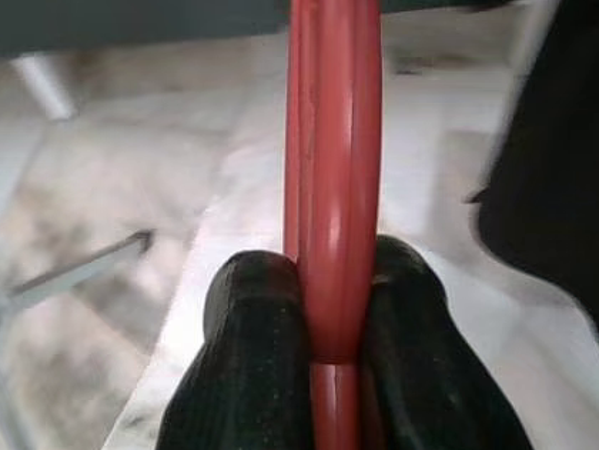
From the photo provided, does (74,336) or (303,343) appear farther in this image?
(74,336)

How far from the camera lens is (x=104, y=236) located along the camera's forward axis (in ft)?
2.748

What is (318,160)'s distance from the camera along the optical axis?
0.247ft

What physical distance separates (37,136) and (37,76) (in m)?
0.103

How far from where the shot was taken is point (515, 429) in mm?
61

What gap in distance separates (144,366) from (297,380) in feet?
2.411

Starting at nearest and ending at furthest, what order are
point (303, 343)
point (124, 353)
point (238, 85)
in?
point (303, 343) < point (124, 353) < point (238, 85)

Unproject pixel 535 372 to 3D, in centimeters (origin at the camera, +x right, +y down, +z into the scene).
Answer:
(27.9, 17.5, 68.5)

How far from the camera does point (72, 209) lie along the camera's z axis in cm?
86.2

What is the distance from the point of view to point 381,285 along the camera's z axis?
3.06 inches

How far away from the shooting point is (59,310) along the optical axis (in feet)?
2.597

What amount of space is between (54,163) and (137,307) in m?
0.295

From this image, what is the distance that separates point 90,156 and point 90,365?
0.338 meters

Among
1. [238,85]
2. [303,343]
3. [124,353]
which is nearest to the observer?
[303,343]

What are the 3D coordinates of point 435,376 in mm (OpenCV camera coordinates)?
(15, 17, 63)

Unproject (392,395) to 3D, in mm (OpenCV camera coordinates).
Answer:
(10, 19, 63)

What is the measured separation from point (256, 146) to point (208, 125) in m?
0.090

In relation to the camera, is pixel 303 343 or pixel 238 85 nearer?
pixel 303 343

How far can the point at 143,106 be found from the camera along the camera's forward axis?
3.097 feet

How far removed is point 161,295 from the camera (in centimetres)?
79.1

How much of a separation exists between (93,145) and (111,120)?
5.3 centimetres

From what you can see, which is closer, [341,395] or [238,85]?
[341,395]

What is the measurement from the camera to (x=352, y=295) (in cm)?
7.4
